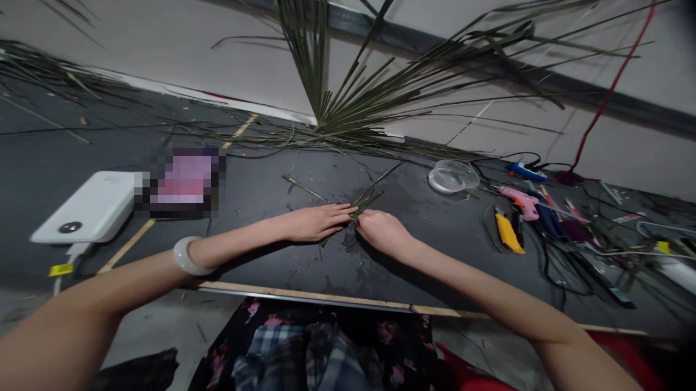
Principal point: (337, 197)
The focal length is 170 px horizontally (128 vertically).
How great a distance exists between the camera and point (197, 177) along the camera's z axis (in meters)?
0.32

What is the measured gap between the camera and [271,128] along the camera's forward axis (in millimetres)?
470

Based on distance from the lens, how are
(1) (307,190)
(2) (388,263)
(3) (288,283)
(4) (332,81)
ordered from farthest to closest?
(4) (332,81), (1) (307,190), (2) (388,263), (3) (288,283)

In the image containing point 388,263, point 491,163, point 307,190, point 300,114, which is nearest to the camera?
point 388,263

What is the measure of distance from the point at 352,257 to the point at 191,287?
23.6 cm

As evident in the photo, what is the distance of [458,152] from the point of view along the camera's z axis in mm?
549

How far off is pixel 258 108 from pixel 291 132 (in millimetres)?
165

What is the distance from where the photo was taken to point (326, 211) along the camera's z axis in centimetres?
30.4

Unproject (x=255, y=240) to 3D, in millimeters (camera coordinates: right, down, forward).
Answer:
(-115, 79, 241)

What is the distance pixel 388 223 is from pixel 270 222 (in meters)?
0.17

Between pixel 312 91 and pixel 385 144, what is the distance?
0.840 feet

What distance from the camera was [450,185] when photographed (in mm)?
447

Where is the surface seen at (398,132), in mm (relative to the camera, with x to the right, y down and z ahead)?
(200, -283, 567)

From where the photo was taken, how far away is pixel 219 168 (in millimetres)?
349

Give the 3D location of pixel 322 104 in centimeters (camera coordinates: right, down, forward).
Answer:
(-3.7, -30.3, 42.3)

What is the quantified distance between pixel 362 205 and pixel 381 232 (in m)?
0.12

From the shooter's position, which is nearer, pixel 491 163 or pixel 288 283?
pixel 288 283

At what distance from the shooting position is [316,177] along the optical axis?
1.280ft

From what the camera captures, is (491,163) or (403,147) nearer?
(403,147)

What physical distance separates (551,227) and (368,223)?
550 mm

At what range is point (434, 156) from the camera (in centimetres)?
53.0

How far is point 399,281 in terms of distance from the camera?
0.930 ft
